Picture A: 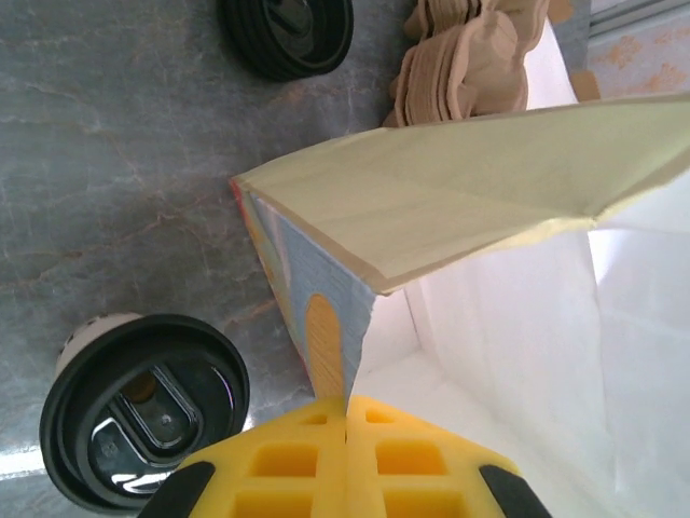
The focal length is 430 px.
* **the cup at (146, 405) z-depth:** 17.9 centimeters
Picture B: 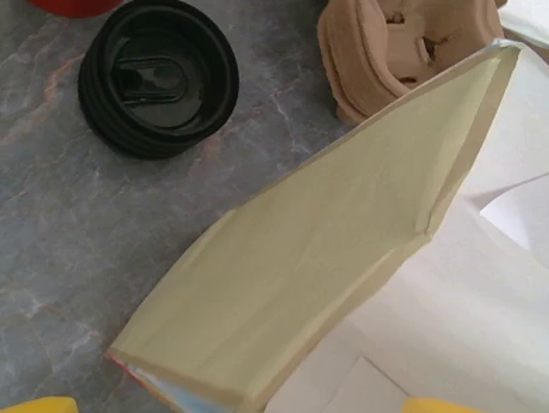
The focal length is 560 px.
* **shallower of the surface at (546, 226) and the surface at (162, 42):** The surface at (546, 226)
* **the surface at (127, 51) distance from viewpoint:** 32.5 centimeters
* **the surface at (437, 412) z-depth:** 8.4 centimeters
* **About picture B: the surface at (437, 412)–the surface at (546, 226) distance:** 11.2 centimeters
